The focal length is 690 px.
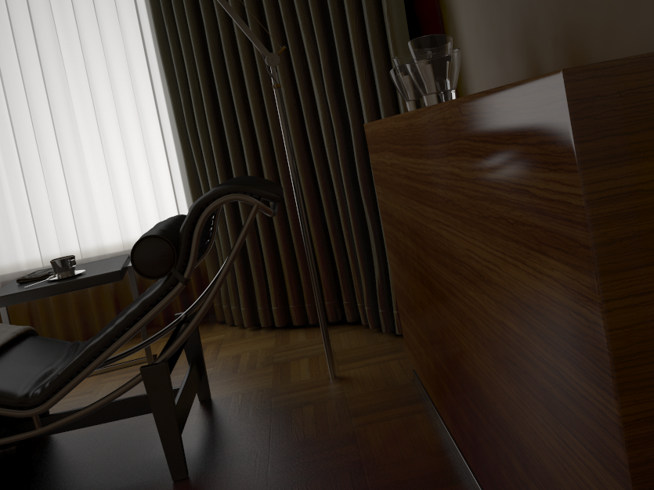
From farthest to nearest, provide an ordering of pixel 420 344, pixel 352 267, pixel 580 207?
pixel 352 267
pixel 420 344
pixel 580 207

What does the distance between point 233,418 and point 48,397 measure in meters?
0.63

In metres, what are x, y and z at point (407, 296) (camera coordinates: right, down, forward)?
(0.24, 0.15, 2.08)

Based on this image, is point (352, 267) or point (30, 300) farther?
point (352, 267)

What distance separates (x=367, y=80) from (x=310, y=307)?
3.75ft

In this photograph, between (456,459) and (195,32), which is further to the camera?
(195,32)

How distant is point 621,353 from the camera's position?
68 centimetres

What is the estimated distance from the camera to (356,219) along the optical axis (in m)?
2.98

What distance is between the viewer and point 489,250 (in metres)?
1.04

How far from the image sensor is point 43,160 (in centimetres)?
368

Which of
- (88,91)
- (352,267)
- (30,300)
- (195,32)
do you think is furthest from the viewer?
(88,91)

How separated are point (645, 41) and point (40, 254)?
330 centimetres

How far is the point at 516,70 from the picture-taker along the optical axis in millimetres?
1993

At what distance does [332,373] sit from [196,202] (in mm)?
942

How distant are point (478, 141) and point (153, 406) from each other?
1389 mm

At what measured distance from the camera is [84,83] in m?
3.66

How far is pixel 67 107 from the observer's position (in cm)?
365

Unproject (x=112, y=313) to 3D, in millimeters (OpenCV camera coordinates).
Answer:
(-1154, 364, 3808)

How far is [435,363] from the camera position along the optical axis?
71.4 inches

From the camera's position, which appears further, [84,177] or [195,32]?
[84,177]

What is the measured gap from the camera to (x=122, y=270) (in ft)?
9.34

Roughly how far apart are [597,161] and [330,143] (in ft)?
7.87

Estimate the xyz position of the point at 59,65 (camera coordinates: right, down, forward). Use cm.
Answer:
(-141, -95, 362)
